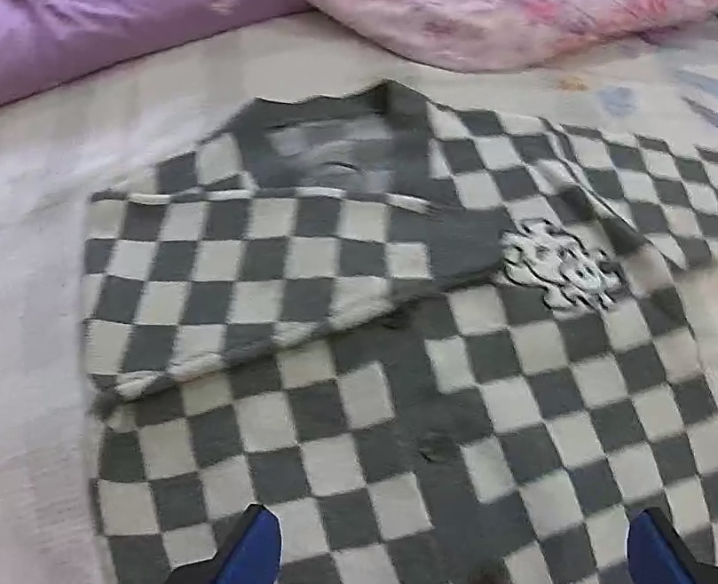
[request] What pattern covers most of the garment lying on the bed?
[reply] A checkerboard pattern
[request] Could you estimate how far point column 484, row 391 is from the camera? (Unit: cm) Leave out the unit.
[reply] 45.2
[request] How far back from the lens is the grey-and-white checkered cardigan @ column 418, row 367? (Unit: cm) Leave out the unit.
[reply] 46.2
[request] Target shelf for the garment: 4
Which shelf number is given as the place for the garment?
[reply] Shelf 4
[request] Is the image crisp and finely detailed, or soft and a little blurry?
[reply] The image is soft and a little blurry.
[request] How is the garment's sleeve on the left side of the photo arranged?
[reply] It is folded across the front of the garment.
